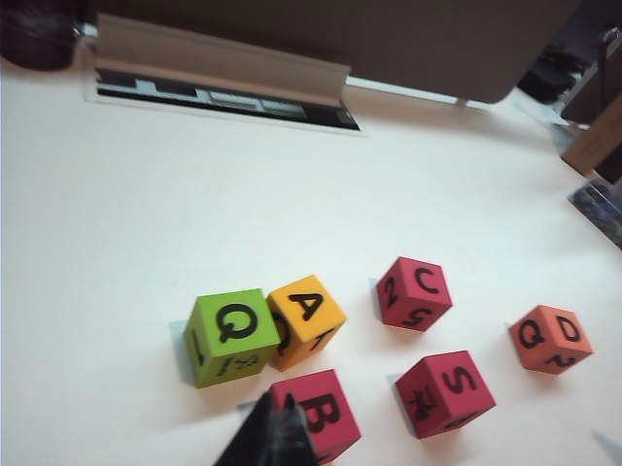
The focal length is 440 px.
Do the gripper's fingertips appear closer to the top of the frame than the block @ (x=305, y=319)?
No.
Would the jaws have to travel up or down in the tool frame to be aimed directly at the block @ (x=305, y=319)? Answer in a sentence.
In the gripper frame, the vertical direction toward the block @ (x=305, y=319) is down.
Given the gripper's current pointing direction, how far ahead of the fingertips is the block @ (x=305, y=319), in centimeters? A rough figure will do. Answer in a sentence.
Ignoring sideways offset, the block @ (x=305, y=319) is ahead of the fingertips along the approach axis by 21 cm.
